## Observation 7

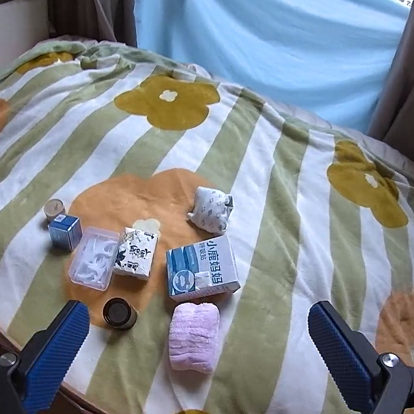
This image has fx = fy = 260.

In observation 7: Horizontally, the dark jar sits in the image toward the left.
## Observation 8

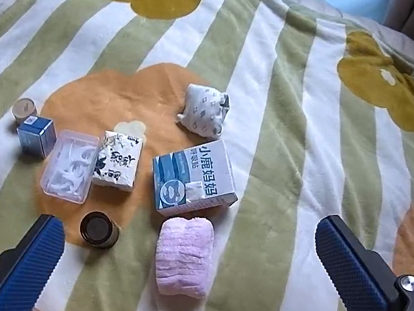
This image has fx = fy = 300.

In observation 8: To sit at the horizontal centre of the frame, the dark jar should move right.
